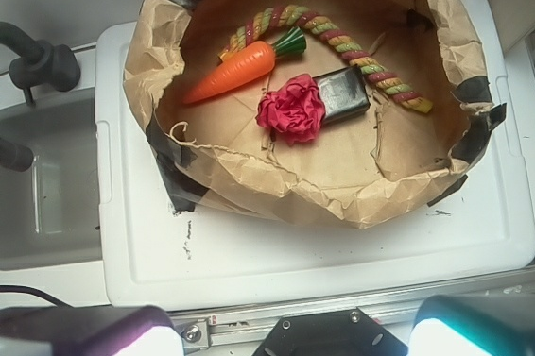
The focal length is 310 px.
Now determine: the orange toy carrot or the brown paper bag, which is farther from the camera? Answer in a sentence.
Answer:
The orange toy carrot is the more distant one.
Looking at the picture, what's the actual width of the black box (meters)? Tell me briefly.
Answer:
Approximately 0.041 m.
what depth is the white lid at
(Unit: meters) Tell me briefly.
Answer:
0.282 m or so.
